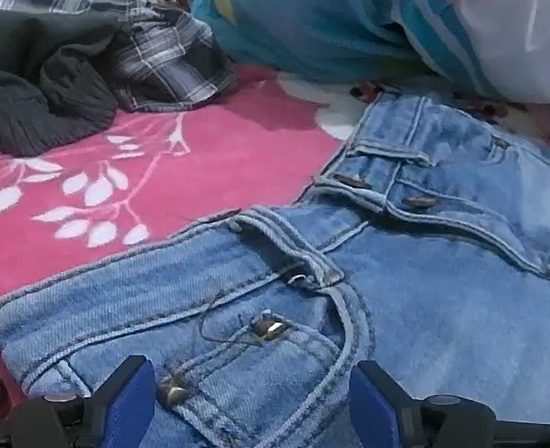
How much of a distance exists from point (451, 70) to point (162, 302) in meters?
0.326

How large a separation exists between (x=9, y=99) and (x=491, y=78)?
0.331m

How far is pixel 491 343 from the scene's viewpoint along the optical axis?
193mm

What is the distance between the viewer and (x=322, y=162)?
355mm

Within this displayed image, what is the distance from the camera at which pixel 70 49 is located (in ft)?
1.181

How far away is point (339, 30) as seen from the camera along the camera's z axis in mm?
403

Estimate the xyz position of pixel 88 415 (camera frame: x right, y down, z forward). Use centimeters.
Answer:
(-3.4, 3.5, 10.3)

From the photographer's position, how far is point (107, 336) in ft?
0.582

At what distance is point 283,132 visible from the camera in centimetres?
39.2

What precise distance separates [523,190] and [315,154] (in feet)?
0.413

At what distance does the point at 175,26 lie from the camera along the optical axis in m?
0.416

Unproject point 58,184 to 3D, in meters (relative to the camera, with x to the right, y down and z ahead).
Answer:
(-0.108, -0.020, 0.288)

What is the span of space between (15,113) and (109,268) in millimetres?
169

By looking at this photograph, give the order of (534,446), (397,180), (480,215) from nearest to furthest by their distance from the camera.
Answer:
1. (534,446)
2. (480,215)
3. (397,180)

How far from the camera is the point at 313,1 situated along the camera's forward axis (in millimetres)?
370

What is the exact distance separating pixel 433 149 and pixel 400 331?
0.184 m

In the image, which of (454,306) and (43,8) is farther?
(43,8)

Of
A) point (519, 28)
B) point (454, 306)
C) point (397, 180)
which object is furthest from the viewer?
point (519, 28)

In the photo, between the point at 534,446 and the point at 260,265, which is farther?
the point at 260,265

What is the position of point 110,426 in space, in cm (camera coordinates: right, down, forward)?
(-3.0, 3.7, 10.2)

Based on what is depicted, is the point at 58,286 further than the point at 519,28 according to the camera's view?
No

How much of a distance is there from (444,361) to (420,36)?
0.929 ft

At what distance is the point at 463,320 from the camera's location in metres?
0.203
